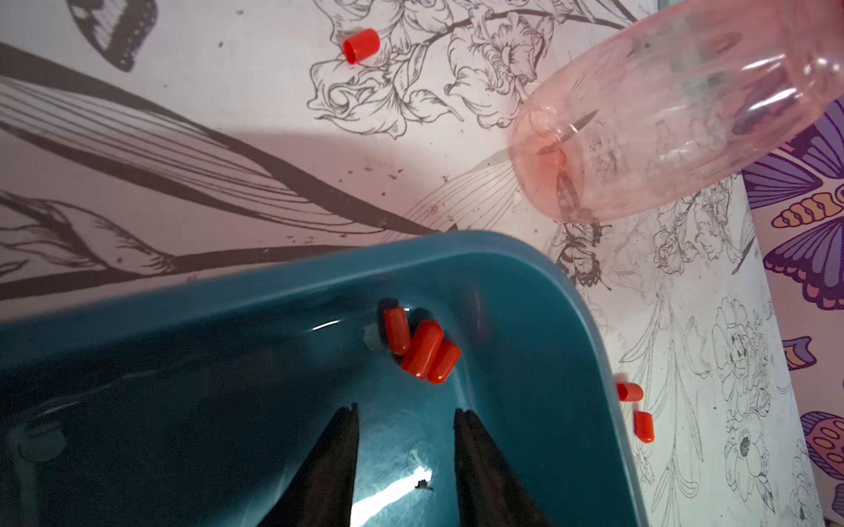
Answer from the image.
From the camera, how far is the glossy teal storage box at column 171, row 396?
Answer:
9.2 cm.
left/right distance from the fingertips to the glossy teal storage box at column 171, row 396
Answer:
7.3 cm to the left.
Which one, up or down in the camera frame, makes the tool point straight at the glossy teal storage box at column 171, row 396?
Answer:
Up.
